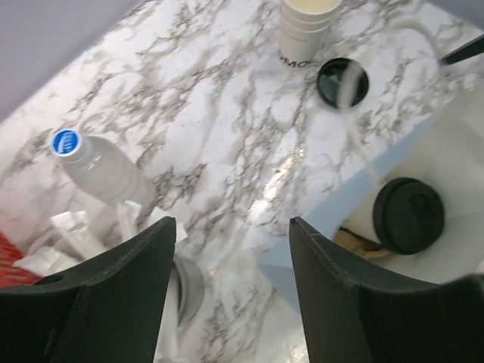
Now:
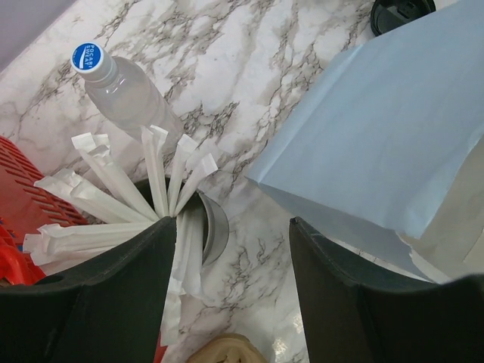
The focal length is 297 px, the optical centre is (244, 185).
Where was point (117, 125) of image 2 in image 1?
[93, 196]
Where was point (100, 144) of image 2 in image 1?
[78, 221]
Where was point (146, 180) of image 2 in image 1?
hidden
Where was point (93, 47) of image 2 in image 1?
[72, 133]
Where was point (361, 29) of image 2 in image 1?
[309, 95]
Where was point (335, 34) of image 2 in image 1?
[288, 99]
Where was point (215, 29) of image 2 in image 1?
[181, 99]
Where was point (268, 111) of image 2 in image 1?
[234, 170]
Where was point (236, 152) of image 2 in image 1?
[207, 209]
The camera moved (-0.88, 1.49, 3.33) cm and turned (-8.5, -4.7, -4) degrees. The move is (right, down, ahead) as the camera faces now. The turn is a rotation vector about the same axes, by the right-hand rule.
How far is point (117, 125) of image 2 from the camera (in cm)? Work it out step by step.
Match in image 1: (93, 196)
Lens distortion: small
With the camera's turn undone = (93, 196) rotated by (8.5, 4.7, 4) degrees = (123, 143)
Disparity in y = 143 − 125 = 18 px
Pixels from centre = 143 − 185 = -42 px
Depth = (focal length × move down − pixels from centre × move ahead) ÷ disparity = (297 × 1.49 − (-42) × 3.33) ÷ 18 = (442.53 − (-139.86)) ÷ 18 = 582.39 ÷ 18 = 32.4 cm
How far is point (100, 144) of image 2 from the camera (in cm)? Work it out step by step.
Match in image 1: (78, 221)
Lens distortion: small
With the camera's turn undone = (78, 221) rotated by (8.5, 4.7, 4) degrees = (109, 166)
Disparity in y = 166 − 144 = 22 px
Pixels from centre = 166 − 185 = -19 px
Depth = (focal length × move down − pixels from centre × move ahead) ÷ disparity = (297 × 1.49 − (-19) × 3.33) ÷ 22 = (442.53 − (-63.27)) ÷ 22 = 505.8 ÷ 22 = 23.0 cm
